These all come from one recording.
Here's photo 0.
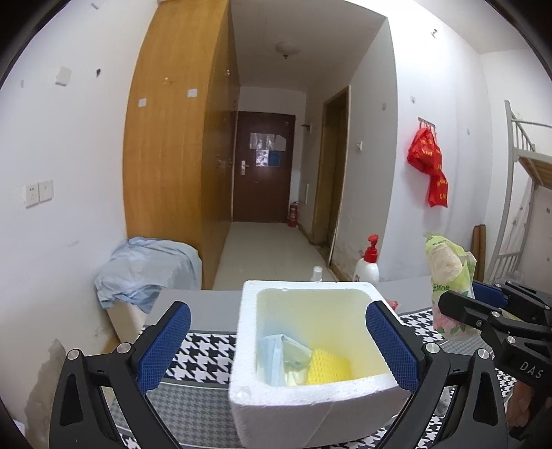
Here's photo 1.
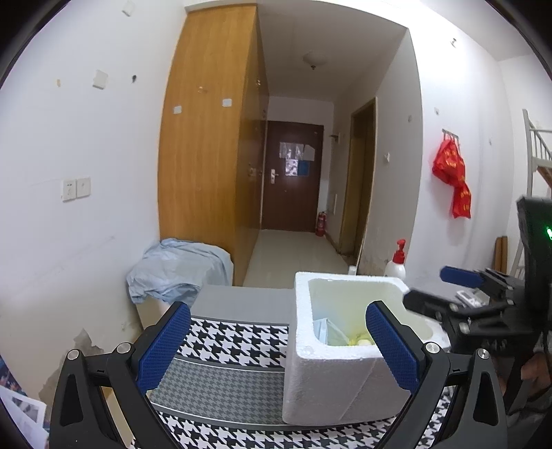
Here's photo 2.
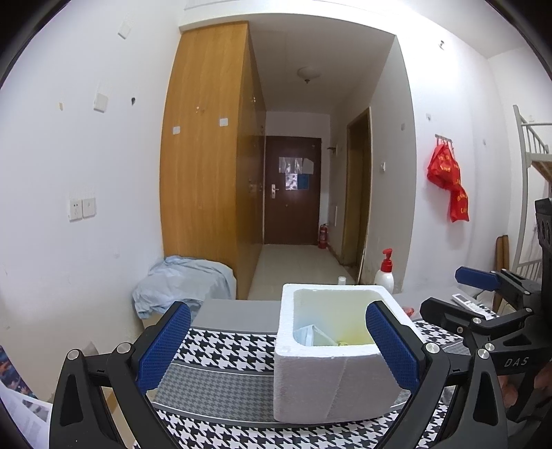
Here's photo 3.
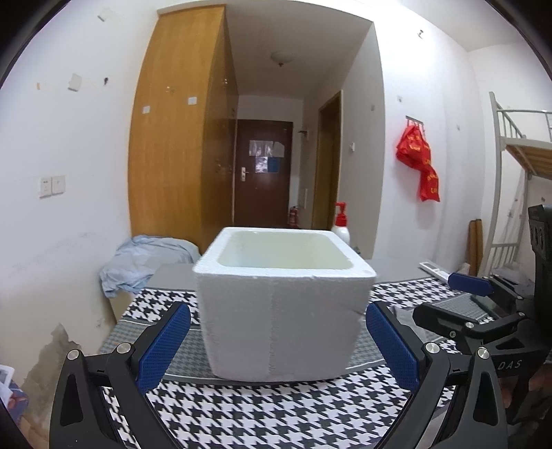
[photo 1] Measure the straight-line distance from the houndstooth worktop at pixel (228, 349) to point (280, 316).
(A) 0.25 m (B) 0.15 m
B
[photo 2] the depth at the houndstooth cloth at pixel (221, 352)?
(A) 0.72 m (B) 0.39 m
B
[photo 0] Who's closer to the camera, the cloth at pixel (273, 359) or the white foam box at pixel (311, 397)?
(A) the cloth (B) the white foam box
B
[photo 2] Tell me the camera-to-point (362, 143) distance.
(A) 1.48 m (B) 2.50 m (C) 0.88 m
B
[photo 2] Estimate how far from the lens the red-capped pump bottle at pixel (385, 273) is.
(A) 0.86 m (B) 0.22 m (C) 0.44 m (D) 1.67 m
C
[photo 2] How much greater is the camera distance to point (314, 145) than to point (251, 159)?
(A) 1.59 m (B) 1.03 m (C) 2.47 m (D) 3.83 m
A
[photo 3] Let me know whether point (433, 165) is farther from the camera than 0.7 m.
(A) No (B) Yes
B
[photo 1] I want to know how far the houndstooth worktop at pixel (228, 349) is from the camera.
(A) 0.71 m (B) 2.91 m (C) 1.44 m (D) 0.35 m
D
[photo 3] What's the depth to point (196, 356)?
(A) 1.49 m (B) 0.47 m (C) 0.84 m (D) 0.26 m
D
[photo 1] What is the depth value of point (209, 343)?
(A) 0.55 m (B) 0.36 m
B
